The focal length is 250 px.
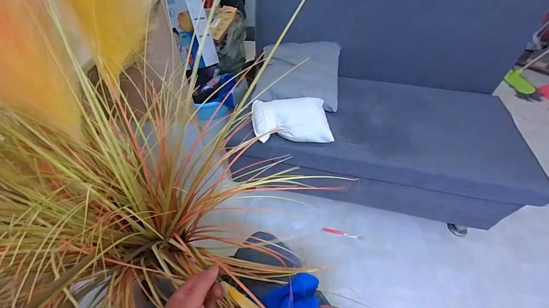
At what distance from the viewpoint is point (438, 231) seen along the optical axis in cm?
111.9

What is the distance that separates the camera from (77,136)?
311 mm

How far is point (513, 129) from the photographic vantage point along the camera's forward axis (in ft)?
3.13

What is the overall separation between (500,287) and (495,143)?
0.56 metres

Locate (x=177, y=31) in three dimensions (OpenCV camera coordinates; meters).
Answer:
(-0.514, -0.655, 1.340)

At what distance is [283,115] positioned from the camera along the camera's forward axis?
89.1 centimetres

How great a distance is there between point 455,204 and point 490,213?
0.383 feet

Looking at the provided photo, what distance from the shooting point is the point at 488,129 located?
100.6 cm

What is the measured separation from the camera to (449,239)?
3.617 feet

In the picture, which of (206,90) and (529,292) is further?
(206,90)

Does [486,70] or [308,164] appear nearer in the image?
[308,164]

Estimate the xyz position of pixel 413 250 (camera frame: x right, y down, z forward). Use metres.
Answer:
(0.590, 0.412, 1.070)

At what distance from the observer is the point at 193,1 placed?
4.175 ft

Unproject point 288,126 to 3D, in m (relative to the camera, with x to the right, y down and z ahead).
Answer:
(0.049, -0.093, 0.866)

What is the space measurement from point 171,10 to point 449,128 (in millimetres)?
1450

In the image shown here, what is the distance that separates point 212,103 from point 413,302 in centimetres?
131.2

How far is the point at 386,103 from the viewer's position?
1.12 metres

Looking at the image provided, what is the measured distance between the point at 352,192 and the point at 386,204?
0.492 feet

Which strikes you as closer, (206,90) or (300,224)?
(300,224)

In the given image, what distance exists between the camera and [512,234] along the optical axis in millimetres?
1088

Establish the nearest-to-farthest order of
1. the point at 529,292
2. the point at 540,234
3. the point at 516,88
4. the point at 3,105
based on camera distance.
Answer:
1. the point at 3,105
2. the point at 529,292
3. the point at 540,234
4. the point at 516,88

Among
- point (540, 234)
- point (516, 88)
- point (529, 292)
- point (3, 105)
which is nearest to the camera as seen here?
point (3, 105)

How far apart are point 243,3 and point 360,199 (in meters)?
2.30
